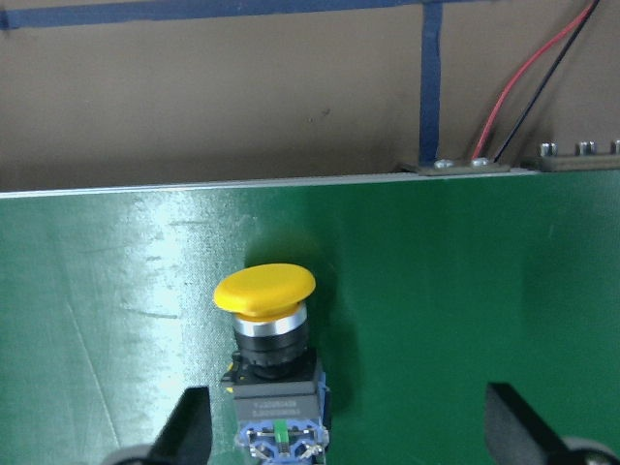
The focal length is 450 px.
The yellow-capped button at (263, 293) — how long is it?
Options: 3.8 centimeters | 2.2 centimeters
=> 3.8 centimeters
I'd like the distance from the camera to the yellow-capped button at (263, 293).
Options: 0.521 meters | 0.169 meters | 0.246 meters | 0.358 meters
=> 0.169 meters
